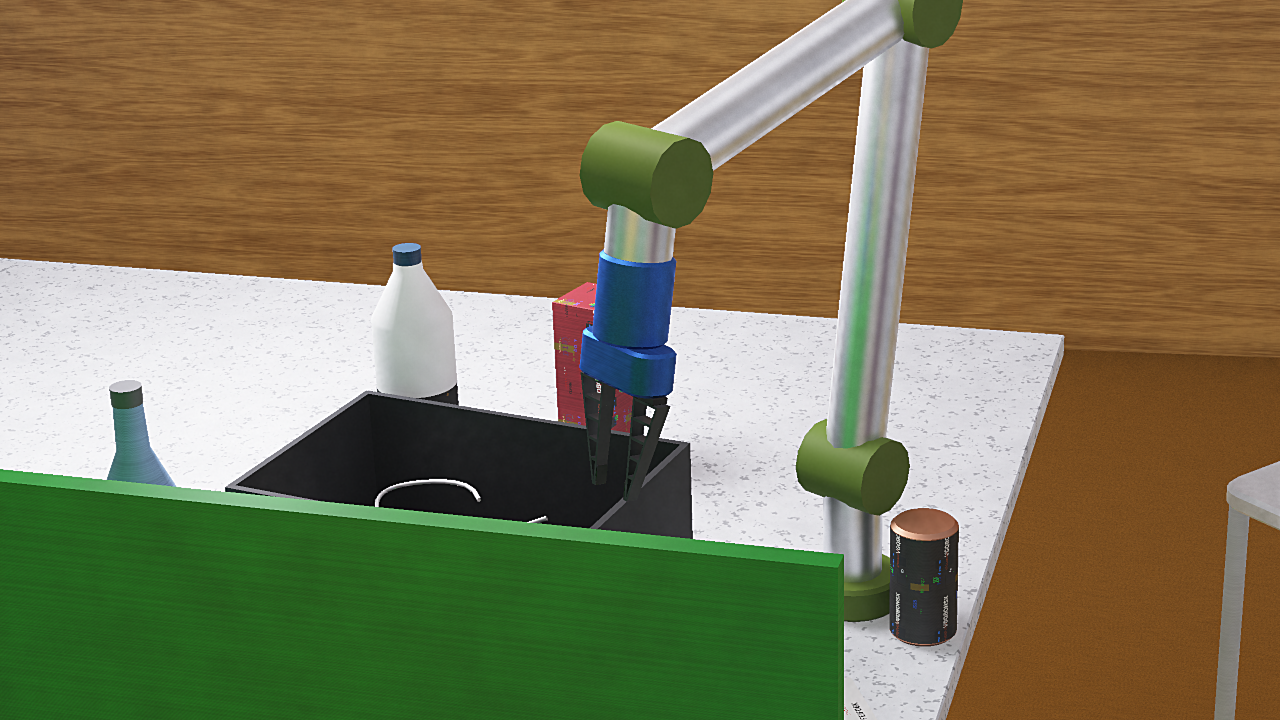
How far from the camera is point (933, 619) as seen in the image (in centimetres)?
220.6

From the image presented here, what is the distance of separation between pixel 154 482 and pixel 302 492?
225 mm

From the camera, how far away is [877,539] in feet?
7.45

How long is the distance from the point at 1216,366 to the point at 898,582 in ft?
8.79

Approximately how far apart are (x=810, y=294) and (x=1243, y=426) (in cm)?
96.8

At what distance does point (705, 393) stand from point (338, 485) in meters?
0.60

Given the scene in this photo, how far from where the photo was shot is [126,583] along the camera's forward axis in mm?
1680

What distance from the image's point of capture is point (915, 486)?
8.394 ft

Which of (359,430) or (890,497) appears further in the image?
(359,430)

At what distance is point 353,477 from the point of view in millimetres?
2417

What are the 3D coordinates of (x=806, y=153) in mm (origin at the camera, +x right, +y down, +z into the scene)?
(349, -432, 4766)

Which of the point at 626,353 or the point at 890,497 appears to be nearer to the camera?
the point at 626,353

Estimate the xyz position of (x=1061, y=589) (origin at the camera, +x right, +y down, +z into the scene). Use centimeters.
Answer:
(70.9, 38.6, 382.7)

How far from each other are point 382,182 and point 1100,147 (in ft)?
5.05

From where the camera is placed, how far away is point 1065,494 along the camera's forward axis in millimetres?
4166

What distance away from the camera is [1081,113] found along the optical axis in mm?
4623

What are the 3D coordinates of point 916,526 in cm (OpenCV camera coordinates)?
(26.6, 16.0, 219.2)

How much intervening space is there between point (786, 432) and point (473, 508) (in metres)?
0.46

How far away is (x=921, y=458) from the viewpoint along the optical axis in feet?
8.62

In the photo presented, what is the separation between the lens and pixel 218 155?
502.5cm

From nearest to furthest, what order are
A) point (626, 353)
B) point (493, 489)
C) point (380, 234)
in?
point (626, 353)
point (493, 489)
point (380, 234)

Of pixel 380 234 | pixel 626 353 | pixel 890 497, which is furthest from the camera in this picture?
pixel 380 234

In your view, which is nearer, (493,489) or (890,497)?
(890,497)
